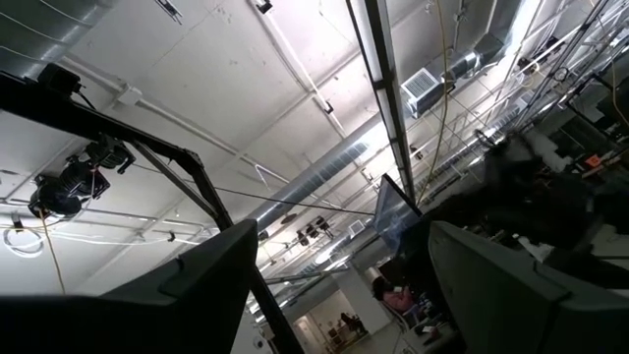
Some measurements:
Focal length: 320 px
I'd like the distance from the camera to the point at column 208, row 138.
[1] 2.85m
[2] 1.43m
Answer: [1] 2.85m
camera to the point at column 227, row 306 longer than camera to the point at column 493, row 93?
[1] Yes
[2] No
Answer: [2] No
Please identify which of the point at column 234, row 88 and the point at column 317, row 271 is nearest the camera.
[1] the point at column 317, row 271
[2] the point at column 234, row 88
Answer: [2] the point at column 234, row 88
